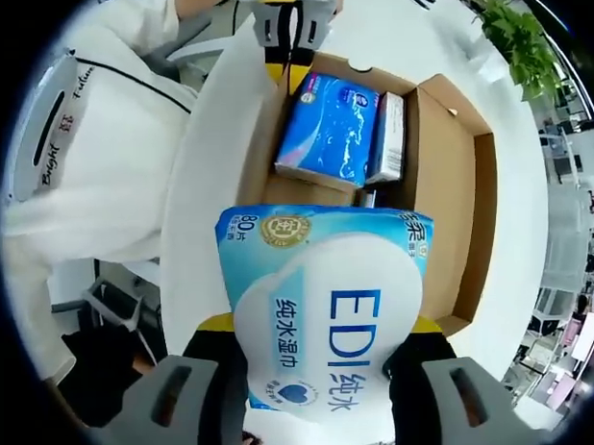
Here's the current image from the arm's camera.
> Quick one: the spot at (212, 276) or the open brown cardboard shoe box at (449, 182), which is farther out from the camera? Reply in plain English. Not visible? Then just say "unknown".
Farther: the spot at (212, 276)
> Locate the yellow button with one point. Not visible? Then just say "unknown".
unknown
